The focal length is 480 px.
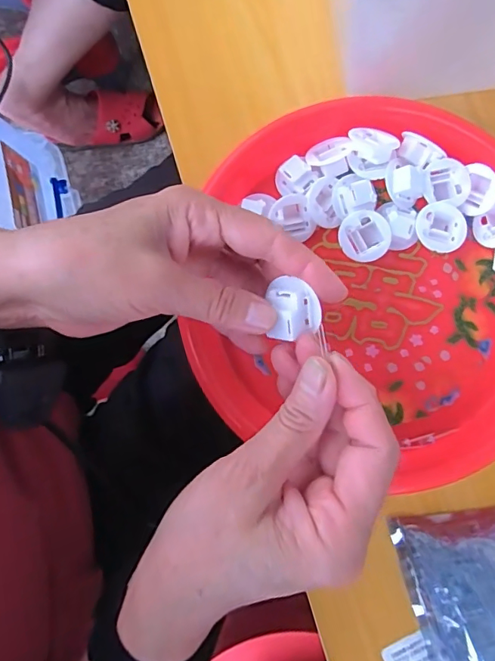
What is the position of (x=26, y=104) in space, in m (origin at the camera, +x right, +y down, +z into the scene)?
(-0.335, -0.346, 0.726)

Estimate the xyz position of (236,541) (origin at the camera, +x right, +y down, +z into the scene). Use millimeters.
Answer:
(-3, 78, 194)

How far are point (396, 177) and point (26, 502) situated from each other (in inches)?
11.84

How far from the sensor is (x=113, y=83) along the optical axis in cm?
83.3

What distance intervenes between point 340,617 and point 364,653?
27mm

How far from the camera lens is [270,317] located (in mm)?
224

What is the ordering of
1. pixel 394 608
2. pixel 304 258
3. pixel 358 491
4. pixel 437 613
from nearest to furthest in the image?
1. pixel 358 491
2. pixel 304 258
3. pixel 437 613
4. pixel 394 608

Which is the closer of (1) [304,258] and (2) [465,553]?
(1) [304,258]

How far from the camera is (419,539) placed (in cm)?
29.7

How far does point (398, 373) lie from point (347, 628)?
20.2 centimetres

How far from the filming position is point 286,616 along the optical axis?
1.519ft

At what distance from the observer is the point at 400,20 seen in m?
0.21

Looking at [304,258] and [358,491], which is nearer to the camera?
[358,491]

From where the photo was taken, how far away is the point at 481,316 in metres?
0.31

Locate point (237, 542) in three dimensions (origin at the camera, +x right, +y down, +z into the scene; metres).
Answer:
(-0.003, 0.079, 0.194)

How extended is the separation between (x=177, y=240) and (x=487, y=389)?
21.7cm

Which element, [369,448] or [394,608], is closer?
[369,448]

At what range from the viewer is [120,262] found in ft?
0.65

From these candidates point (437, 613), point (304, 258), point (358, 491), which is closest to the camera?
point (358, 491)

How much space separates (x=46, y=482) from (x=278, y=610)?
0.867ft

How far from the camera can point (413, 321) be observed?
30.9 centimetres

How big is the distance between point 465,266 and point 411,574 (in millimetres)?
192

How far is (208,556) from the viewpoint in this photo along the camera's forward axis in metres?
0.20
